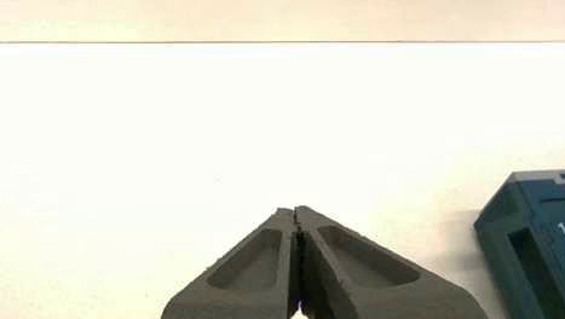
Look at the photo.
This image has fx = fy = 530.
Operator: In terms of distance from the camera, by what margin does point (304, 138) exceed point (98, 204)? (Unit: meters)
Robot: 0.086
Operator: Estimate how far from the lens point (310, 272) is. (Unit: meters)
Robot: 0.121
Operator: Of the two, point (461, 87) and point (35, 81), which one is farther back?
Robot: point (461, 87)
